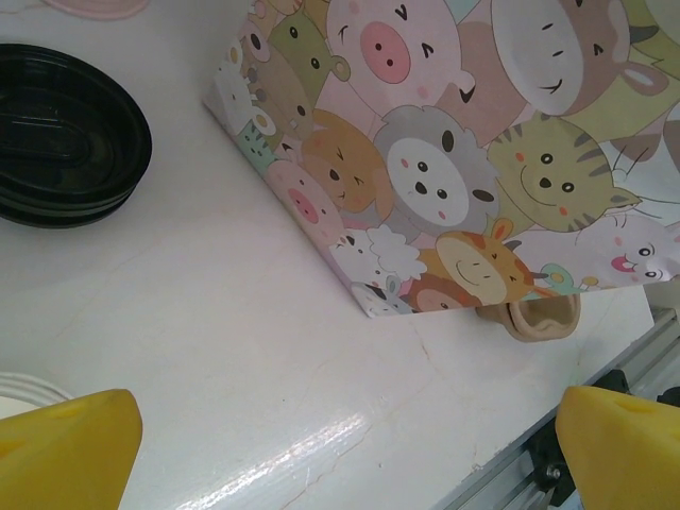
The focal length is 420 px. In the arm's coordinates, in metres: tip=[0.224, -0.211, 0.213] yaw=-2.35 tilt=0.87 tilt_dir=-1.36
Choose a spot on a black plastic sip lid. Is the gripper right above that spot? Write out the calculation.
Black plastic sip lid: at (74, 132)
Where the gripper would land: (173, 378)
Offset right in the picture ~ -0.068 m
Offset up in the picture ~ 0.133 m
Picture right, in the arm's axes = (cos(yaw), sin(yaw)) = (cos(-2.35), sin(-2.35)) = (-0.703, -0.711)
Picture up, in the arm's axes = (-sin(yaw), cos(yaw)) = (0.711, -0.703)
Move = offset right * picture right + offset up * picture up = -0.068 * (-0.703, -0.711) + 0.133 * (0.711, -0.703) = (0.142, -0.045) m
Target = tip + move = (0.224, -0.211) + (0.142, -0.045) = (0.366, -0.256) m
Length of the move = sqrt(0.142**2 + (-0.045)**2) = 0.149 m
Lined up (within 0.02 m)? 0.149 >= 0.02, so no
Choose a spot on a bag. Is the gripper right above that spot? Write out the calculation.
Bag: at (469, 153)
Where the gripper would land: (173, 378)
Offset right in the picture ~ 0.088 m
Offset up in the picture ~ 0.101 m
Picture right, in the arm's axes = (cos(yaw), sin(yaw)) = (cos(-2.35), sin(-2.35)) = (-0.703, -0.711)
Picture up, in the arm's axes = (-sin(yaw), cos(yaw)) = (0.711, -0.703)
Move = offset right * picture right + offset up * picture up = 0.088 * (-0.703, -0.711) + 0.101 * (0.711, -0.703) = (0.010, -0.134) m
Target = tip + move = (0.224, -0.211) + (0.010, -0.134) = (0.234, -0.345) m
Length of the move = sqrt(0.010**2 + (-0.134)**2) = 0.134 m
Lined up (within 0.02 m)? 0.134 >= 0.02, so no
